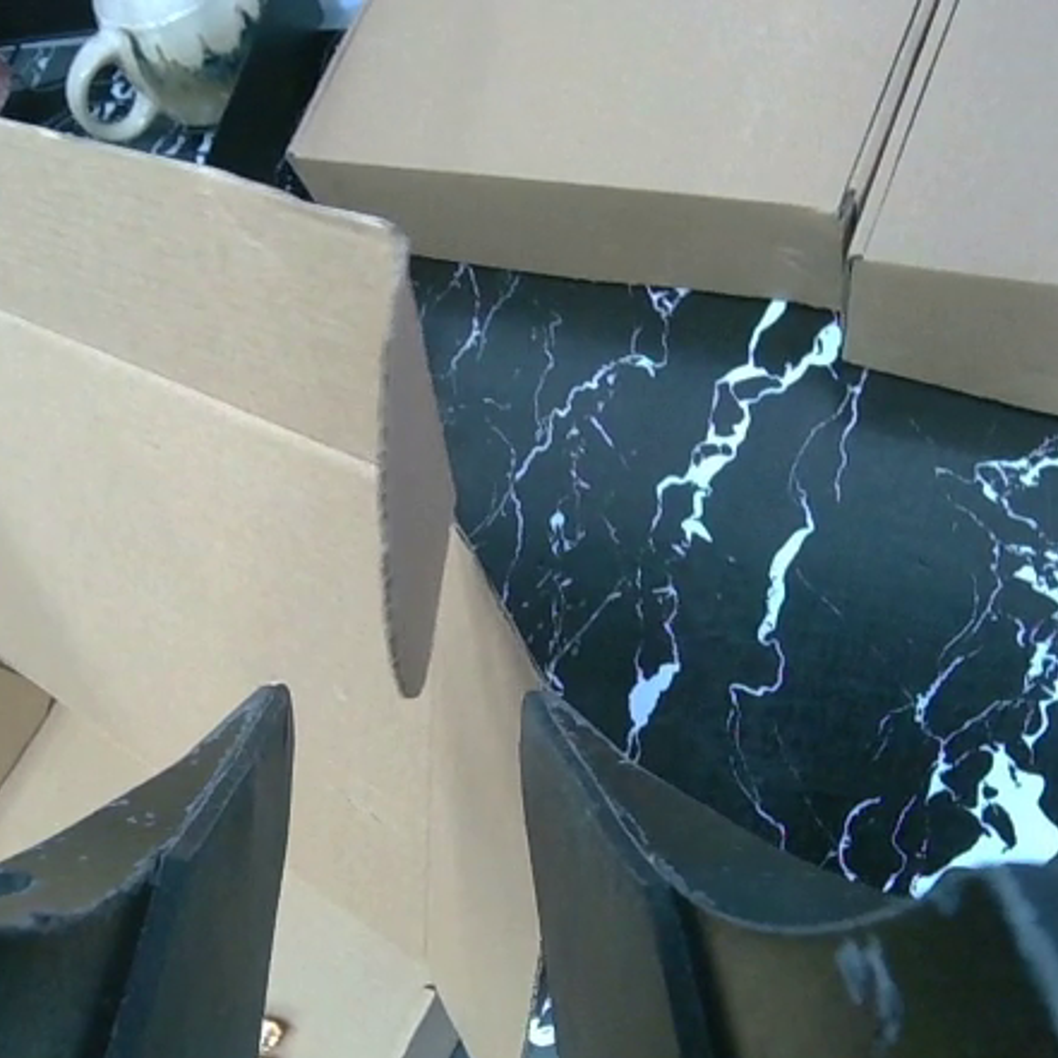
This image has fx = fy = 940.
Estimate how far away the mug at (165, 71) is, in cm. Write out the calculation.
Real span ≈ 9.0 cm
Edge pixels: (70, 71), (236, 71)
Span in the image = 236 - 70 = 166 px
Distance = focal length * real span / span in the image = 940 * 9.0 / 166 = 51.0 cm
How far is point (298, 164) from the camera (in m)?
0.450
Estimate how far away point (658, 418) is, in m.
0.399
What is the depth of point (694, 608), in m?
0.367
